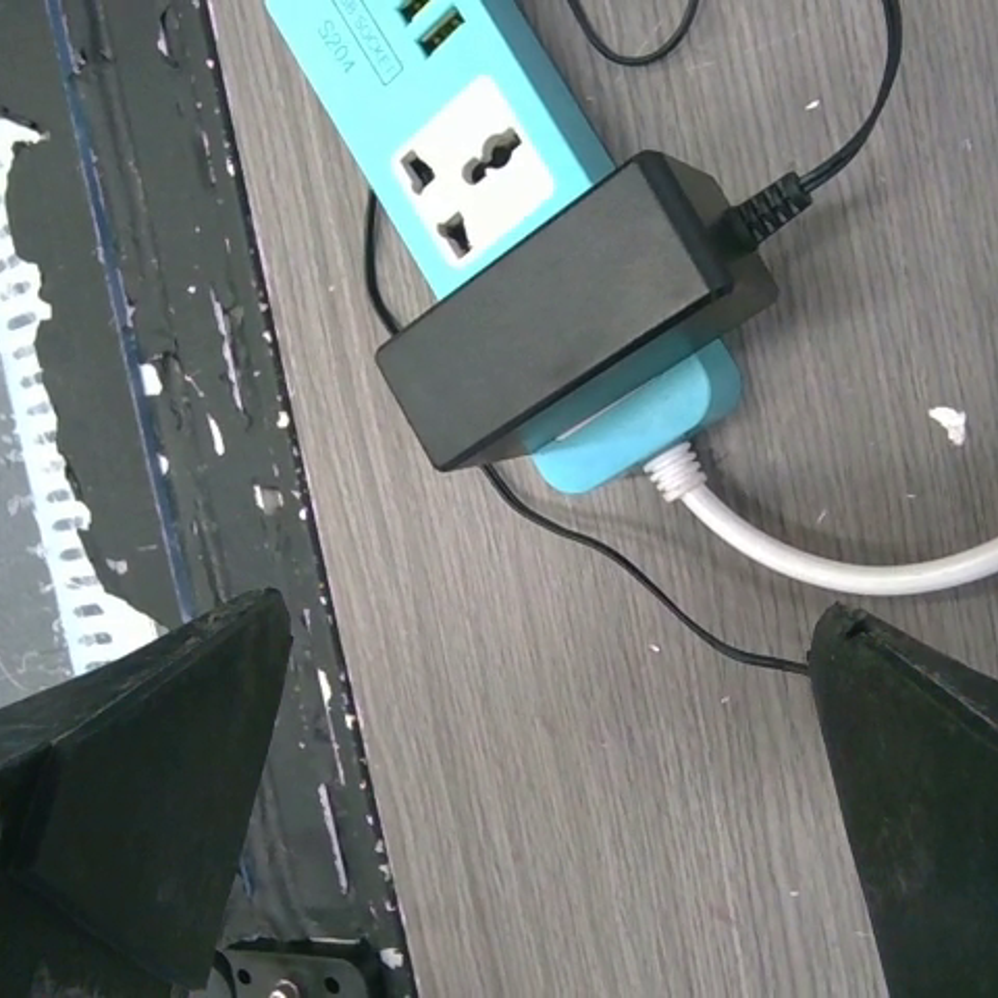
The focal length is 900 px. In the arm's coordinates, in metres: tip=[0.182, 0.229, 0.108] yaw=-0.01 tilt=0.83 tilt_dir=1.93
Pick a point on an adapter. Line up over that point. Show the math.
Adapter: at (626, 285)
Going straight down, the gripper lands at: (686, 537)
Error right in the image ≈ 0.007 m (measured parallel to the ground, though from here the point appears left of the landing spot)
Error up in the image ≈ 0.057 m
Image right, in the arm's axes = (cos(yaw), sin(yaw)) = (cos(-0.01), sin(-0.01)) = (1.000, -0.010)
Image up, in the arm's axes = (-sin(yaw), cos(yaw)) = (0.010, 1.000)
Move = error right * image right + error up * image up = 0.007 * (1.000, -0.010) + 0.057 * (0.010, 1.000) = (0.008, 0.057) m
Target = tip + move = (0.182, 0.229) + (0.008, 0.057) = (0.190, 0.286) m
Length of the move = sqrt(0.008^2 + 0.057^2) = 0.058 m
Lined up before the move (within 0.02 m)? 0.058 >= 0.02, so no
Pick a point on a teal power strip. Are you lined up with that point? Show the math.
Teal power strip: at (429, 71)
Going straight down, the gripper lands at: (686, 537)
Error right in the image ≈ -0.054 m
Error up in the image ≈ 0.114 m
Image right, in the arm's axes = (cos(yaw), sin(yaw)) = (cos(-0.01), sin(-0.01)) = (1.000, -0.010)
Image up, in the arm's axes = (-sin(yaw), cos(yaw)) = (0.010, 1.000)
Move = error right * image right + error up * image up = -0.054 * (1.000, -0.010) + 0.114 * (0.010, 1.000) = (-0.053, 0.115) m
Target = tip + move = (0.182, 0.229) + (-0.053, 0.115) = (0.129, 0.344) m
Length of the move = sqrt((-0.053)^2 + 0.115^2) = 0.127 m
Lined up (within 0.02 m)? 0.127 >= 0.02, so no
